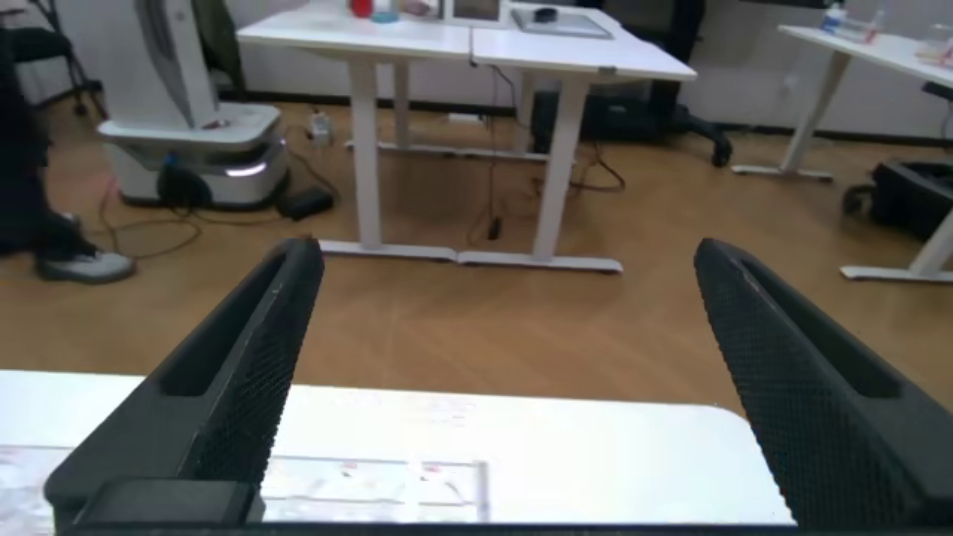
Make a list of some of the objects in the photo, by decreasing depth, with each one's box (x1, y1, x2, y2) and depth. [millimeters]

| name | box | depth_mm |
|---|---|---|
| plastic bottle | [311, 112, 334, 146] | 2478 |
| black bag | [843, 161, 953, 241] | 2043 |
| black office chair | [7, 0, 107, 119] | 2010 |
| black power adapter | [275, 186, 335, 222] | 1899 |
| white desk | [733, 25, 953, 283] | 1792 |
| white mobile robot | [97, 0, 289, 210] | 1709 |
| silver laptop | [512, 6, 613, 40] | 1687 |
| white desk | [238, 0, 695, 272] | 1328 |
| white desk | [0, 371, 794, 524] | 306 |

